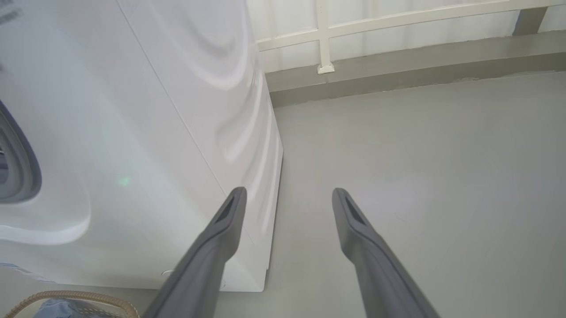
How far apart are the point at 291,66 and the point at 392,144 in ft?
2.250

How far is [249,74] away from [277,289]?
419mm

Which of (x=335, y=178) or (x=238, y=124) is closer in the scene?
(x=238, y=124)

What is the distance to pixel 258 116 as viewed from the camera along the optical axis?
1.504 ft

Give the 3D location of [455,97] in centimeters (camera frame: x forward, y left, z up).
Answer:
(73.2, -58.4, 26.9)

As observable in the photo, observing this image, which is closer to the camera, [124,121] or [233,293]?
[124,121]

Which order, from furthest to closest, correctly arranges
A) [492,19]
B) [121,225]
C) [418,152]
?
1. [492,19]
2. [418,152]
3. [121,225]

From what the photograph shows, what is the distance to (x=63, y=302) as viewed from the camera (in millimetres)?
324

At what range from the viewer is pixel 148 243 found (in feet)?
0.908

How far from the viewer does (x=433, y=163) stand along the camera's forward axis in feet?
1.779

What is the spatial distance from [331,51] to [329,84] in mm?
233

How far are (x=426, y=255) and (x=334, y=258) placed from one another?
0.161m

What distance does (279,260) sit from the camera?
451 millimetres

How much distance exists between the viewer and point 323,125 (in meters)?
0.801

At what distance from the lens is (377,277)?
64mm

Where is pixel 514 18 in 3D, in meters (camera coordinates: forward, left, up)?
(0.835, -0.951, 0.654)

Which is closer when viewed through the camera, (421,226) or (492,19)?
(421,226)

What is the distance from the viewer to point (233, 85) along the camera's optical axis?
33.9 centimetres

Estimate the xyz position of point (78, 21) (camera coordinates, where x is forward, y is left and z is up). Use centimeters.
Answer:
(11.6, 11.7, 8.8)

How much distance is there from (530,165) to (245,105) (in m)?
0.638

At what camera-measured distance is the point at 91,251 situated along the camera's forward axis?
0.317m

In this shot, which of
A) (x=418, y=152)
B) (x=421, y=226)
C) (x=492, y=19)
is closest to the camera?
(x=421, y=226)

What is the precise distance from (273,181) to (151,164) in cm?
38.8
